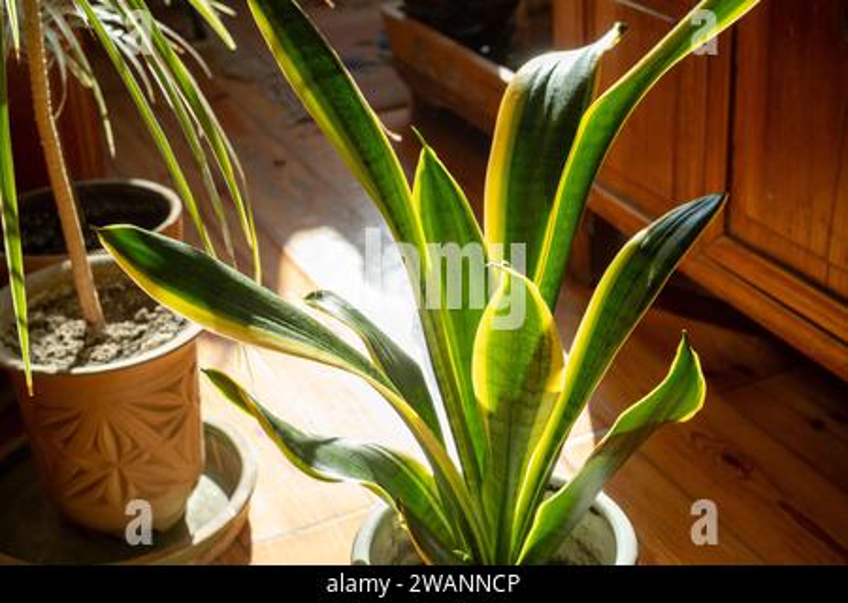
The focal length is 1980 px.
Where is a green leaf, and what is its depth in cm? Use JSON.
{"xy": [268, 328], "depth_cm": 117.8}
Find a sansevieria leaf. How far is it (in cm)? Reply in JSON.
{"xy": [617, 323], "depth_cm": 118.1}
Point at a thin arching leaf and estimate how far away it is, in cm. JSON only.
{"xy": [617, 453], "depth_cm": 118.2}
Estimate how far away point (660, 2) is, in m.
1.72
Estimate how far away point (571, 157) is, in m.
1.20
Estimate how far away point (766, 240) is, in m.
1.69
